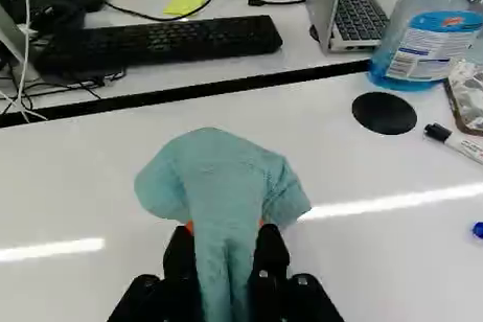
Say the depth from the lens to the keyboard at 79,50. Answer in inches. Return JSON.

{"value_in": 17.4}

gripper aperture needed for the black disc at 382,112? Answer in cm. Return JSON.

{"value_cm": 9.0}

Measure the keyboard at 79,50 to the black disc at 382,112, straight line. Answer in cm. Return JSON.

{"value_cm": 51.1}

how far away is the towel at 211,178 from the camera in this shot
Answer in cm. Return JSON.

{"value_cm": 14.7}

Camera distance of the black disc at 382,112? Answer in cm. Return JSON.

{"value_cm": 36.8}

